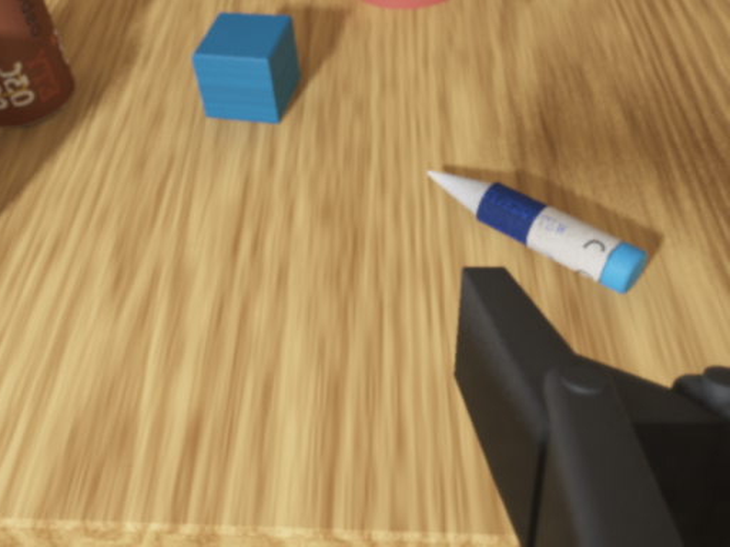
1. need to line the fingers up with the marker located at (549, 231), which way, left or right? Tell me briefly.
Right, judging by the image.
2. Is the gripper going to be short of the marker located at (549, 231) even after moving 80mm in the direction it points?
yes
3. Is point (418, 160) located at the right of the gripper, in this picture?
yes
